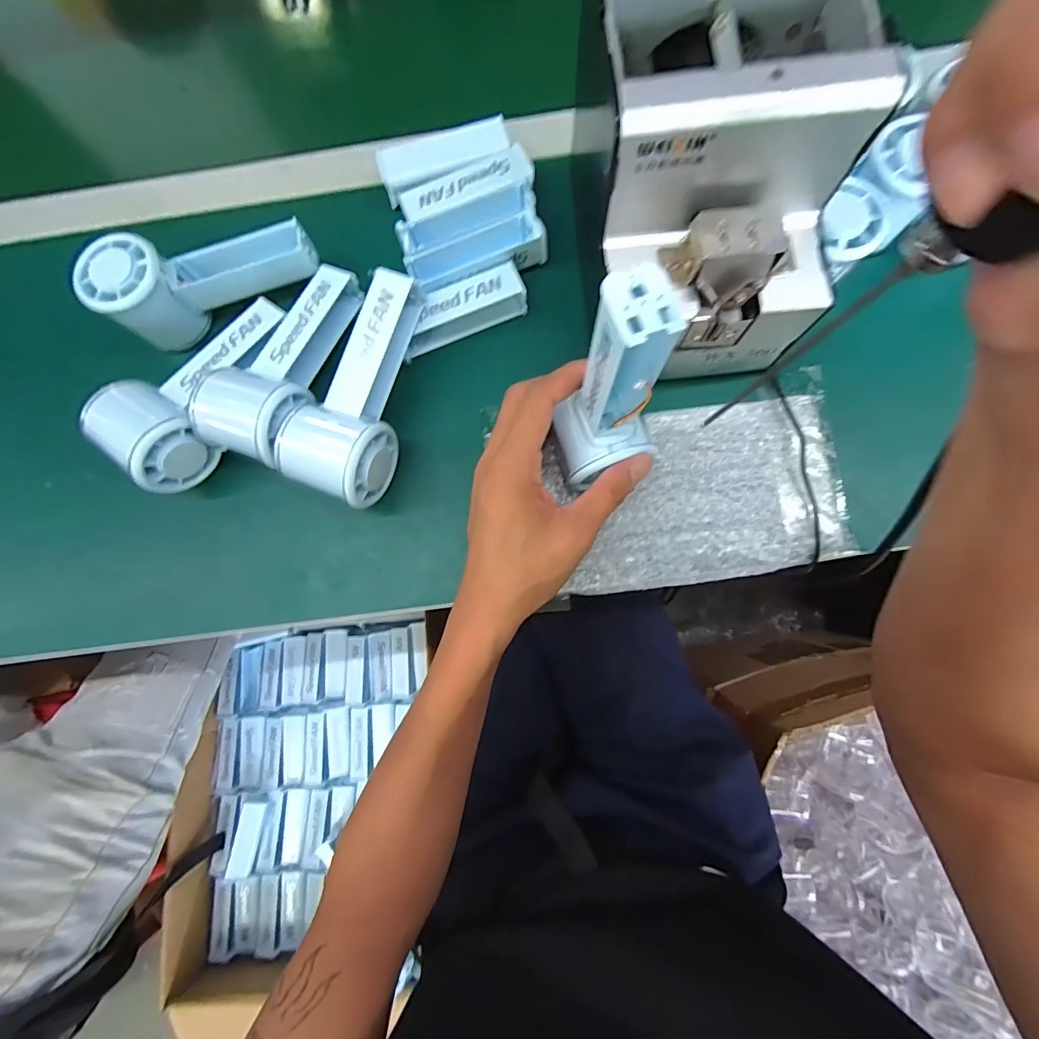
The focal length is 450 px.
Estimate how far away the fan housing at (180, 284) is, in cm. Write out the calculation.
Endpoints: (71, 283), (319, 264)
Physical size ~ 18.1 cm
Size in the image = sqrt((319 - 71)**2 + (283 - 264)**2) = 249 px
Depth = focal length * physical size / size in the image = 450 * 18.1 / 249 = 32.7 cm
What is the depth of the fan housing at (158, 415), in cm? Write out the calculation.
Endpoints: (80, 429), (285, 314)
Physical size ~ 16.2 cm
Size in the image = sqrt((285 - 80)**2 + (429 - 314)**2) = 235 px
Depth = focal length * physical size / size in the image = 450 * 16.2 / 235 = 31.0 cm
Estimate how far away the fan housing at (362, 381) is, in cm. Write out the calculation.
Endpoints: (411, 277), (313, 488)
Physical size ~ 15.7 cm
Size in the image = sqrt((411 - 313)**2 + (488 - 277)**2) = 233 px
Depth = focal length * physical size / size in the image = 450 * 15.7 / 233 = 30.3 cm
